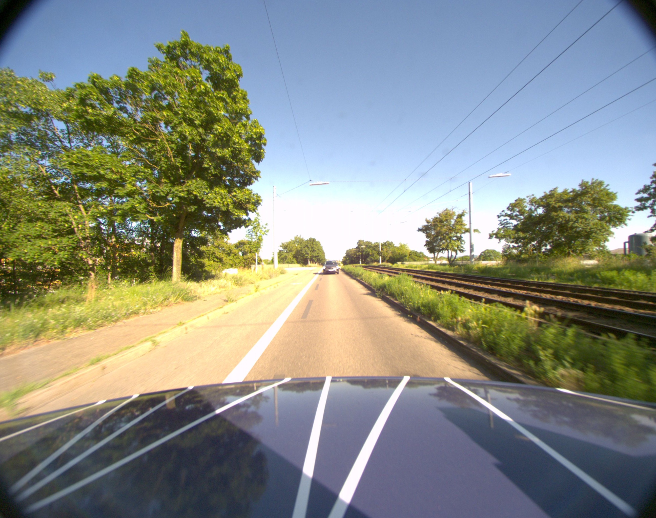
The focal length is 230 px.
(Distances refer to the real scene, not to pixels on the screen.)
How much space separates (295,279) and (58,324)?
16417 mm

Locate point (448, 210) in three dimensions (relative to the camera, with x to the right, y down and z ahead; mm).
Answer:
(18130, -7766, 34993)

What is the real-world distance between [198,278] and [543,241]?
36495mm

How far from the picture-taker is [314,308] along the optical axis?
26.5 feet

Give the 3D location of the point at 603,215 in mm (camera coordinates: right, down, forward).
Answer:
(27903, -4737, 23460)

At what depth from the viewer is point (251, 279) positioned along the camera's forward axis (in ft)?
51.2

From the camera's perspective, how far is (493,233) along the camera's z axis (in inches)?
1249

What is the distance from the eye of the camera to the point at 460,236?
33912 millimetres

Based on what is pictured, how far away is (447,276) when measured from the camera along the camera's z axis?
17.3 metres

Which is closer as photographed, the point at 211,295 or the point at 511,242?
the point at 211,295

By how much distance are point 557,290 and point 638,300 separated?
238 cm

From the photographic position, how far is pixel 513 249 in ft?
106

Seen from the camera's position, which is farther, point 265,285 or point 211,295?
point 265,285

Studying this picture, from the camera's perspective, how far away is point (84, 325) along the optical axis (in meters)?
5.45

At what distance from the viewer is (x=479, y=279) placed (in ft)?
45.4

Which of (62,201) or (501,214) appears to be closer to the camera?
(62,201)

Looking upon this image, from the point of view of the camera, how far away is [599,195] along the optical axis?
853 inches

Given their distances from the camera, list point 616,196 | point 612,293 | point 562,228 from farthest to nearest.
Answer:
point 562,228
point 616,196
point 612,293

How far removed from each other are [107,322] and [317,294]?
7476 millimetres

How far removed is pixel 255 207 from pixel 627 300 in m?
13.4

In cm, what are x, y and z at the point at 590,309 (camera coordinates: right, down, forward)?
(663, 121, 584)

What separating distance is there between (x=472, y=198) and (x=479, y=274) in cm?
1803

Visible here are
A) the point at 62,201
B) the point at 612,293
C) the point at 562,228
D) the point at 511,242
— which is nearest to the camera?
the point at 612,293
